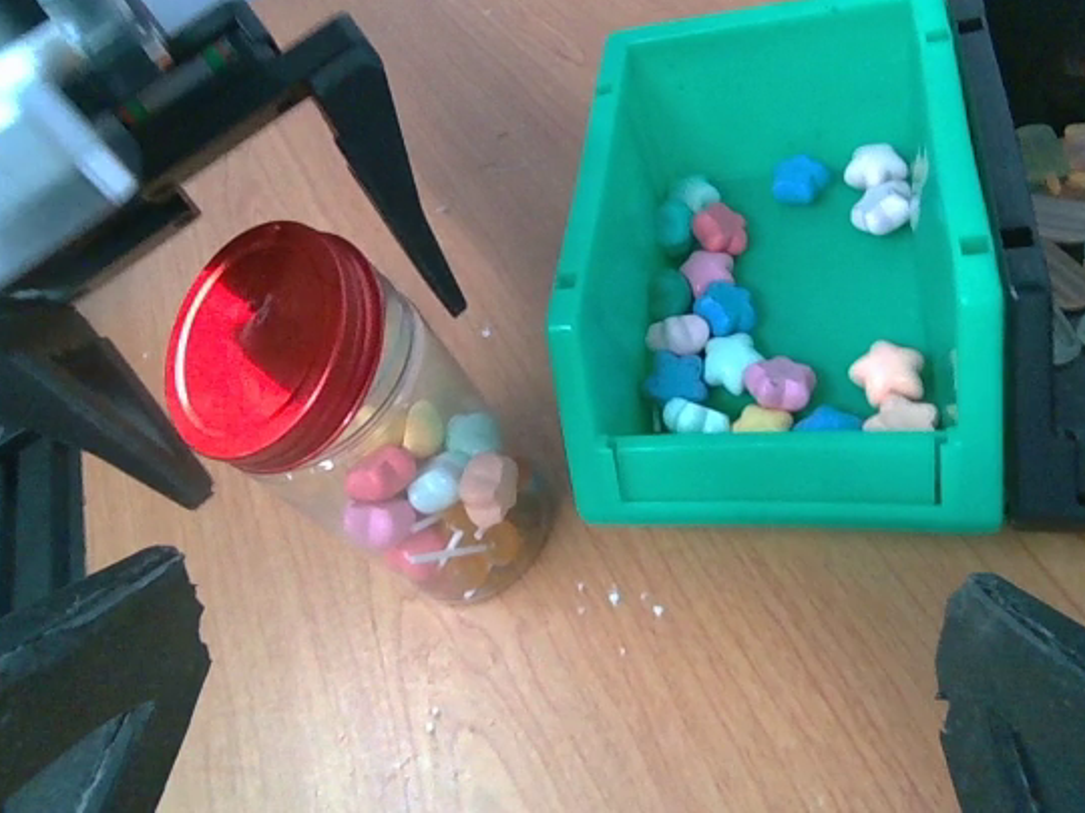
<question>Would the green plastic bin at pixel [728, 95] go between two walls 50 millimeters apart?</question>
<answer>nope</answer>
<question>whats closer to the camera the green plastic bin at pixel [728, 95] or the red lid</question>
<answer>the red lid</answer>
<question>Please compute the straight-line distance between the green plastic bin at pixel [728, 95] and the black bin at pixel [1075, 31].</question>
<answer>119 millimeters</answer>
<question>What's the distance to the black bin at pixel [1075, 31] from the camera position?</question>
<answer>267 millimeters</answer>
